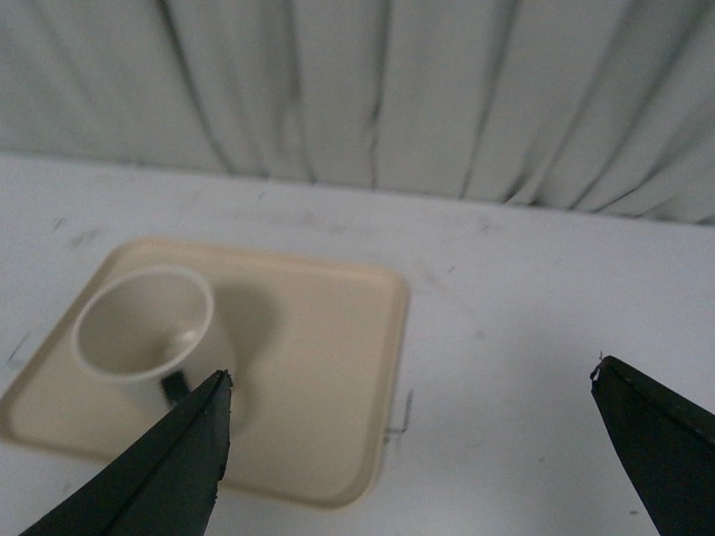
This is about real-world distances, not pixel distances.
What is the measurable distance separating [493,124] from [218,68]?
256 mm

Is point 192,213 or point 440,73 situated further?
point 192,213

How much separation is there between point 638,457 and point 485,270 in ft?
1.209

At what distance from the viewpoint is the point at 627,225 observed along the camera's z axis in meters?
0.479

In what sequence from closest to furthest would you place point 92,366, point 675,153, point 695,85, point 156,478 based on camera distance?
point 156,478
point 92,366
point 695,85
point 675,153

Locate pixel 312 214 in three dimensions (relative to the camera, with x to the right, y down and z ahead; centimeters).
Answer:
(-5.2, -6.6, 50.3)

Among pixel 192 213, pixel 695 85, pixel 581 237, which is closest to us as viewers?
pixel 695 85

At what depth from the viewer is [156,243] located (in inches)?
18.81

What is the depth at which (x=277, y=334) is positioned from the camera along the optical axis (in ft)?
1.316

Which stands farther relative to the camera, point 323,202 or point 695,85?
point 323,202

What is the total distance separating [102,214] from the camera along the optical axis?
1.689 ft

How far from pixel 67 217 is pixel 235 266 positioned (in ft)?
0.742

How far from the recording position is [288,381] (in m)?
0.371

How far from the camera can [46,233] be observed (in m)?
0.495

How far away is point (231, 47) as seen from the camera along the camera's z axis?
375 mm

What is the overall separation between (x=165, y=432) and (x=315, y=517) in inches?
10.56

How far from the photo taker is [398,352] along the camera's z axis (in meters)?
0.387

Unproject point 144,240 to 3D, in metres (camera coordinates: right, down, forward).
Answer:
(-0.232, -0.036, 0.482)

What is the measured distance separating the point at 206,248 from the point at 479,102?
30.6 cm

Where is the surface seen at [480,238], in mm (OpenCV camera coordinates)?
(131, -37, 474)

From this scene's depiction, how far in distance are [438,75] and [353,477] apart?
32.4 cm

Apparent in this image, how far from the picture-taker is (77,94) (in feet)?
1.498
